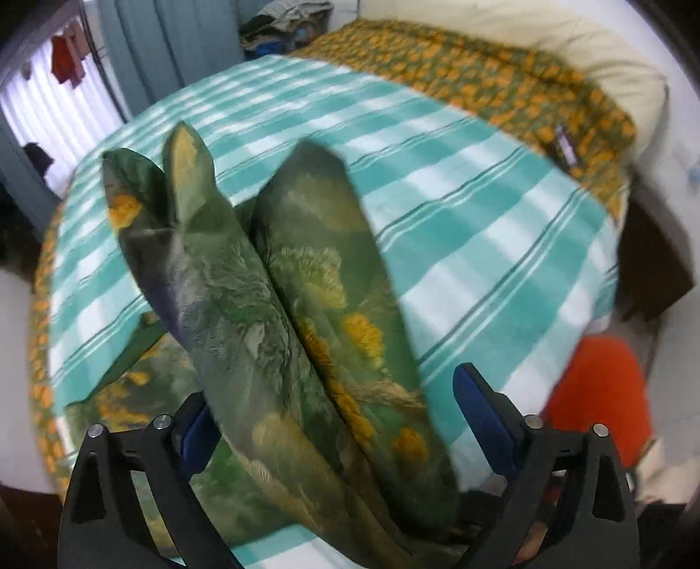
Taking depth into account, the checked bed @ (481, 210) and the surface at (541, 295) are 16.6 centimetres apart.
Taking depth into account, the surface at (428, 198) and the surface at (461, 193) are 6.4 centimetres apart.
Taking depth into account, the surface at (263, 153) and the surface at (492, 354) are 53.9 centimetres apart.
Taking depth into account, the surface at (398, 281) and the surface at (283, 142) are 40.3 centimetres apart.
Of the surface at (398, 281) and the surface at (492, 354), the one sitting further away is the surface at (398, 281).
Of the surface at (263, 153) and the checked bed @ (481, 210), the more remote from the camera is the surface at (263, 153).
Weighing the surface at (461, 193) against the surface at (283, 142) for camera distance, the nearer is the surface at (461, 193).
